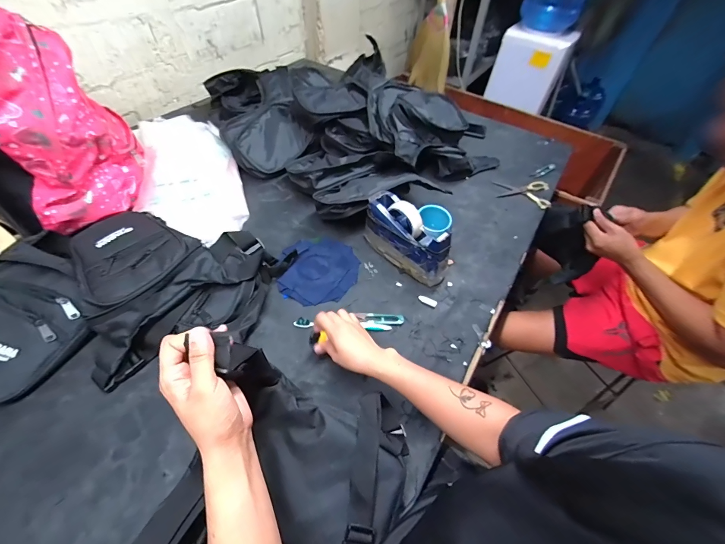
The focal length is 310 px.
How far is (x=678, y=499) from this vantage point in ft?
0.571

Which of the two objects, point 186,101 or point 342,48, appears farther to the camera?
point 342,48

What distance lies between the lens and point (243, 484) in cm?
27.0

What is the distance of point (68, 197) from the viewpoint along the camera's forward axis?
61.8 cm

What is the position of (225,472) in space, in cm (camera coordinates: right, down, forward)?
(-11.8, 17.3, 26.4)

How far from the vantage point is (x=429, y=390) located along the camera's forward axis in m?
0.419

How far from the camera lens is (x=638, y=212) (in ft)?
2.497

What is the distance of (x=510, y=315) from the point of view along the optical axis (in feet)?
2.873

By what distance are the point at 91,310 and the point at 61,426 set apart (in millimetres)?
174

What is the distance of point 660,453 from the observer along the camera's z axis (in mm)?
200

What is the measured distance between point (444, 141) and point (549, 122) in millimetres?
998

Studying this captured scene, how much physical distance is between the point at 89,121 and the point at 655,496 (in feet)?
3.006

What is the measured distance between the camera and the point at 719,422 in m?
1.286

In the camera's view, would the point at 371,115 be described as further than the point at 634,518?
Yes

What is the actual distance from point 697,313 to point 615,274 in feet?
0.833

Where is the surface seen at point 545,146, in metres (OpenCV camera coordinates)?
(0.612, -0.420, 1.022)

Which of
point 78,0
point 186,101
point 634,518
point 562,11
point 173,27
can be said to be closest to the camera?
point 634,518

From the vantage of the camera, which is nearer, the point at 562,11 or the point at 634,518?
the point at 634,518

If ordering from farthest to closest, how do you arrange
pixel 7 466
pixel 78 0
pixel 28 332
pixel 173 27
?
pixel 173 27 → pixel 78 0 → pixel 28 332 → pixel 7 466

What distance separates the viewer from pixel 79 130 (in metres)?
0.560

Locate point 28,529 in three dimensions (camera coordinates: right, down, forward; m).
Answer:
(-0.416, 0.320, 0.381)

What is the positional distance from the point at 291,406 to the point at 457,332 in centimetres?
34.2

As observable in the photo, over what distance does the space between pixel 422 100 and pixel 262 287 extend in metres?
0.680
